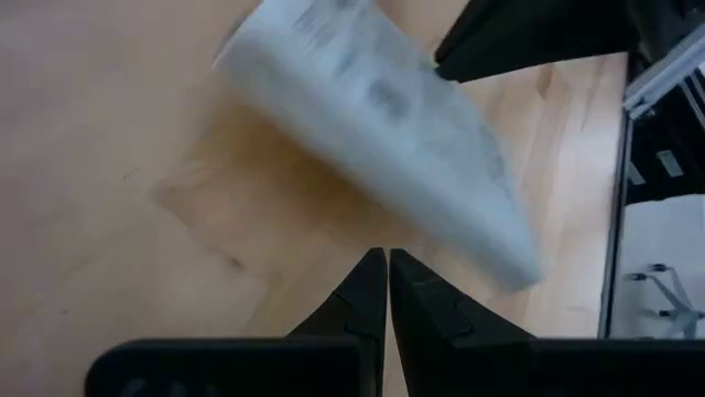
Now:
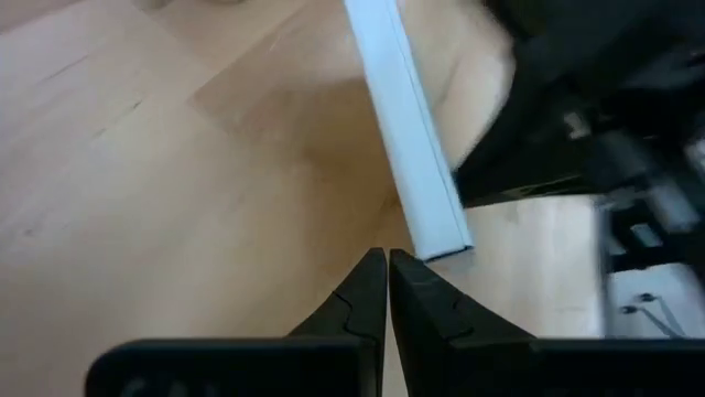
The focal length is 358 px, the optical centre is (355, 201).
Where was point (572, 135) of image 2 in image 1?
out of view
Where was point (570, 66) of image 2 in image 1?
out of view
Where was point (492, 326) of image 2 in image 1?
on the gripper
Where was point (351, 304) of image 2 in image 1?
on the gripper
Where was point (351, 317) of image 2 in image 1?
on the gripper
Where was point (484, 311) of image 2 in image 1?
on the gripper
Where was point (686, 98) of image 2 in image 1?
out of view
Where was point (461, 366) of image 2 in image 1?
on the gripper
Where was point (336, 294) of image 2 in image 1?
on the gripper
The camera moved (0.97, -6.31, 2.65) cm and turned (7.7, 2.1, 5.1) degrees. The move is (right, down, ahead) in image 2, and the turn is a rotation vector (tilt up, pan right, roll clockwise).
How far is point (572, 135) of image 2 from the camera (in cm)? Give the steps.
Same point in image 1: out of view, so can't triangulate
Estimated depth ~ 14.7 cm
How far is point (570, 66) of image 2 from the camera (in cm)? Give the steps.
Same point in image 1: out of view, so can't triangulate
Estimated depth ~ 13.4 cm
